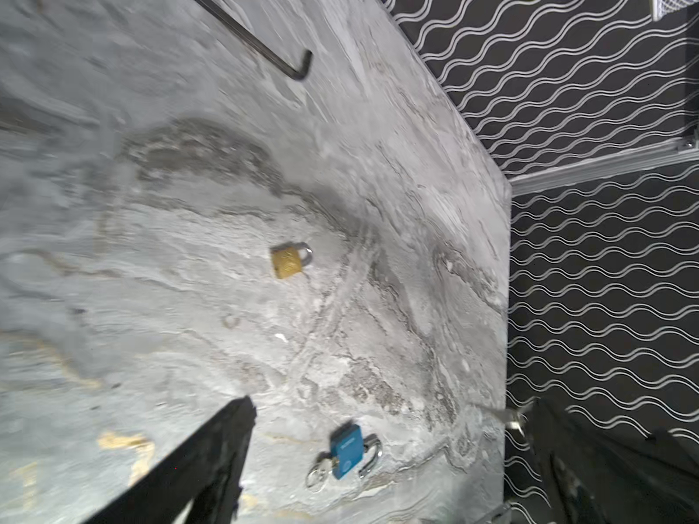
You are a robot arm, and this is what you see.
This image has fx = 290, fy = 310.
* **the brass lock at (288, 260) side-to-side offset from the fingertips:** 0.098 m to the left.
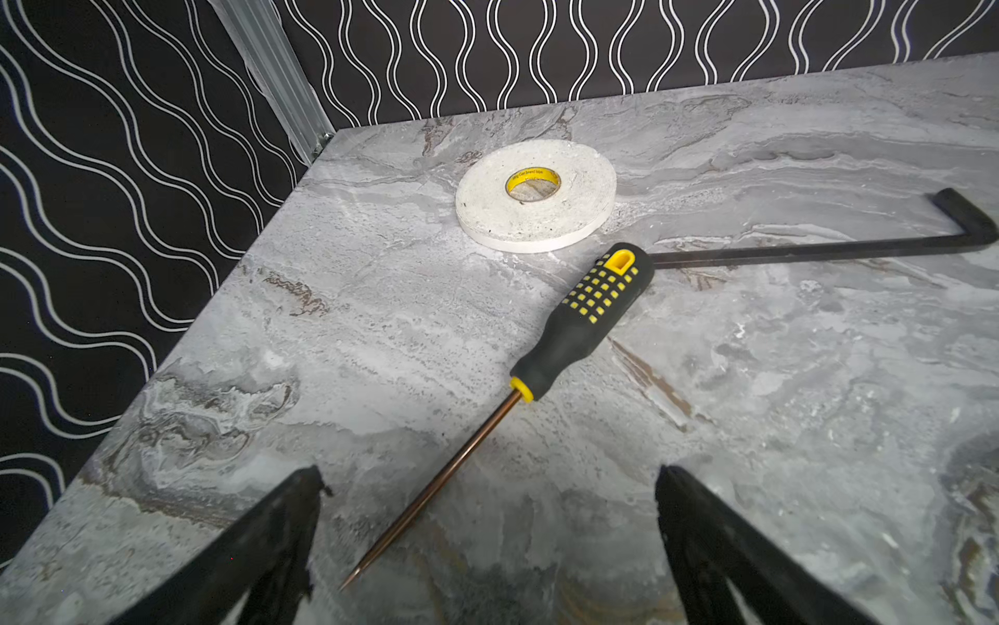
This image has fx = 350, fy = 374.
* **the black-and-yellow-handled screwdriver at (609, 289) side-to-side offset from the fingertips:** 0.059 m to the right.
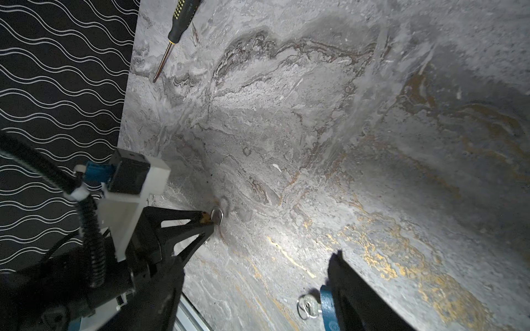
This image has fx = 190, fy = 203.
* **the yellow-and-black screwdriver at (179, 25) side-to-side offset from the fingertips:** 0.135 m to the left.
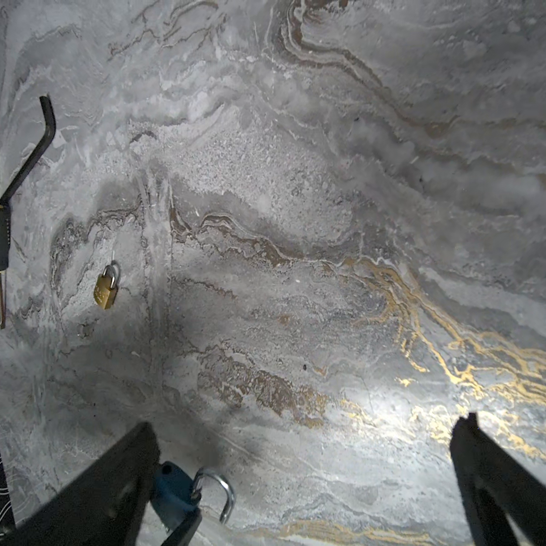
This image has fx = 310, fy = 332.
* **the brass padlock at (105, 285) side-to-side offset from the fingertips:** 0.194 m to the left.
